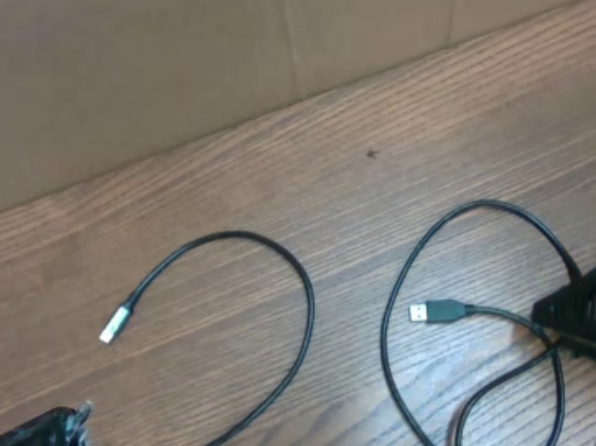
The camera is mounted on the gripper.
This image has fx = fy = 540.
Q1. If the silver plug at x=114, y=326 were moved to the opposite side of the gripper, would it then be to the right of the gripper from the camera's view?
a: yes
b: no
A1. a

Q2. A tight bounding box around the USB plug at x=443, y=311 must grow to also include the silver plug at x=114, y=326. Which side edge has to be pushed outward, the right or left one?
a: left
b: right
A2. a

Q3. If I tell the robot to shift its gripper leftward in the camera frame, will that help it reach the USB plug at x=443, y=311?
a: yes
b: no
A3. b

